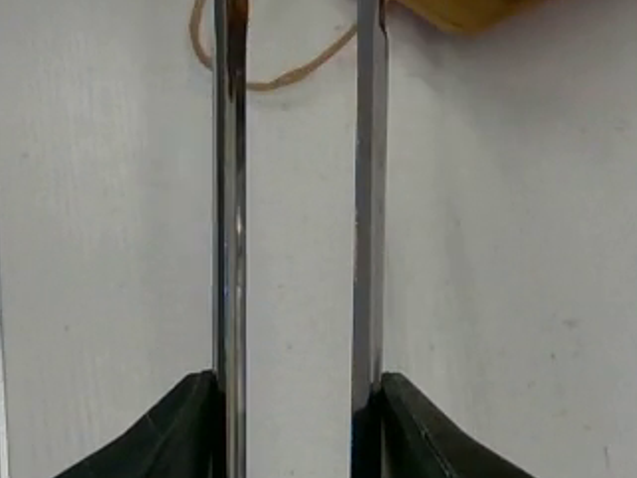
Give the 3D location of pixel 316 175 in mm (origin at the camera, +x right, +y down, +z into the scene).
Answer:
(-1, -30, 379)

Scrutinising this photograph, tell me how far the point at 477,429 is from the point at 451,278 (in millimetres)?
71

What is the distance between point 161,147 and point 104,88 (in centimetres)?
4.2

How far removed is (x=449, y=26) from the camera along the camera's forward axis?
366mm

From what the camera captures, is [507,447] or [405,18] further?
[405,18]

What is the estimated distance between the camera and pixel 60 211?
370 millimetres

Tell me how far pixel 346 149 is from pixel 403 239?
0.052 m

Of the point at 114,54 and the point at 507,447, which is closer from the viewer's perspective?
the point at 507,447

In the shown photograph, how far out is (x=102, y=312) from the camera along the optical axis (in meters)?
0.361

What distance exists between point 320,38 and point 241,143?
6.9 cm

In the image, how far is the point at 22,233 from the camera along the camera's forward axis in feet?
1.206

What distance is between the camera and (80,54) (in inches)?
15.26

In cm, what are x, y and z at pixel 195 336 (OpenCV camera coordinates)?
(-5.7, 4.5, 36.0)

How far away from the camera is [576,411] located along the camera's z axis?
36.1cm

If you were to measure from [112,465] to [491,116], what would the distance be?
0.325 m

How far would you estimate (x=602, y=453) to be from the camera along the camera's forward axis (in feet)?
1.173

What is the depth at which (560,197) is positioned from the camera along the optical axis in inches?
15.06

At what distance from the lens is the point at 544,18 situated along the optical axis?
402 millimetres

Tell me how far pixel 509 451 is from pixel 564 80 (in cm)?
18.5

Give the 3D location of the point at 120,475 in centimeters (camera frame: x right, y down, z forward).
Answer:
(-2.4, 2.9, 9.4)
